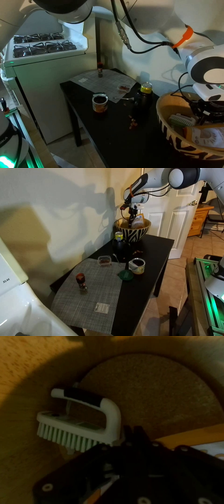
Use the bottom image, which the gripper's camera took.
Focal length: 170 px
- How much distance separates the camera from the brush at pixel <75, 429> in mm? Reply in plain English.
- Roughly 189 mm from the viewpoint.
- Assess if the point at <125, 363> is at a larger distance from the camera than the point at <96, 423>. Yes or no?
- No.
- Camera distance of the point at <24, 394> in mm? Reply in plain English.
- 173 mm, roughly.
- How much distance separates the camera from the point at <48, 427> in mm? Reply in plain English.
- Its depth is about 203 mm.
